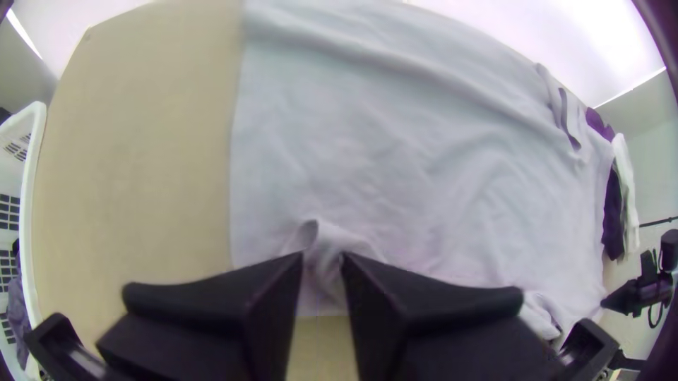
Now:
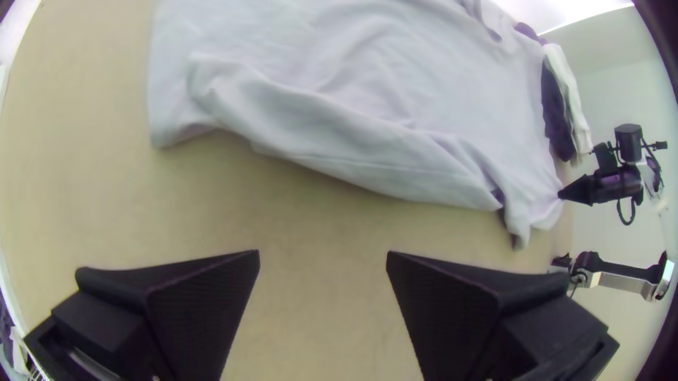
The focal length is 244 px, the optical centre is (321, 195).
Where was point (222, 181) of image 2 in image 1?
[318, 355]
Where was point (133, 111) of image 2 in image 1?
[215, 262]
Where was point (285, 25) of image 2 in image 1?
[400, 172]
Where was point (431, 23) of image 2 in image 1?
[529, 147]
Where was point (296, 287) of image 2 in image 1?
out of view
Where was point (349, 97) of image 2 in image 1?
[454, 269]
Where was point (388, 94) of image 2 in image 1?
[487, 258]
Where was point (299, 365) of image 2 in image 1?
out of view
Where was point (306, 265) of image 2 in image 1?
out of view
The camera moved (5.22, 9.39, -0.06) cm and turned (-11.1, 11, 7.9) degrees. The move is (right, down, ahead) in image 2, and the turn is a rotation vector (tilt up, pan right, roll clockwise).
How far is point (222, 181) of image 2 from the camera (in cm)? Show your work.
In image 1: (318, 355)
Lens distortion: too large to triangulate
Depth by eye ≈ 16.3 cm
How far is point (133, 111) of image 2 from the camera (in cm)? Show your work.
In image 1: (215, 262)
Lens distortion: too large to triangulate
Depth by eye ≈ 13.9 cm
